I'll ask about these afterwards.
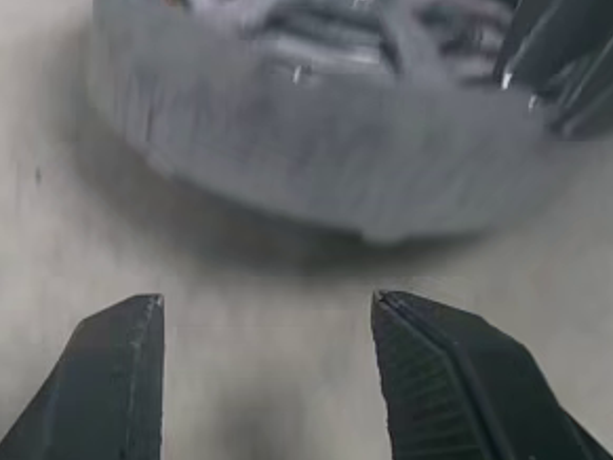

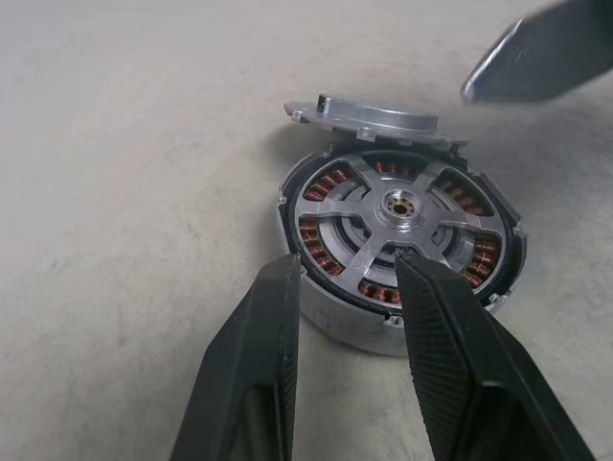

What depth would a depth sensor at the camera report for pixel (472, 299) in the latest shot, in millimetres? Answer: 74 mm
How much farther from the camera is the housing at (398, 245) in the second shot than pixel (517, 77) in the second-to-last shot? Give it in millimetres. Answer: 24 mm
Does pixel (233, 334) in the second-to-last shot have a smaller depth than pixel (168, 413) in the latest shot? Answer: Nope
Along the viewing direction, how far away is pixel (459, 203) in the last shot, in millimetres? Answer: 126 mm
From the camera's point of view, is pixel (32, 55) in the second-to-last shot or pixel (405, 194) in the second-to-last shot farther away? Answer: Pixel (32, 55) in the second-to-last shot
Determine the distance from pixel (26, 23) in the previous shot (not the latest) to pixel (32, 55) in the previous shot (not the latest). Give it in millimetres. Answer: 11 mm
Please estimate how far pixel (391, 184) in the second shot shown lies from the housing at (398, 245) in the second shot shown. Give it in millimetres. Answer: 21 mm
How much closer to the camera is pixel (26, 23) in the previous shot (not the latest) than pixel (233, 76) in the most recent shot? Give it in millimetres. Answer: 28 mm
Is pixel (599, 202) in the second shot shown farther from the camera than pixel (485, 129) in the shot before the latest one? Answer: Yep
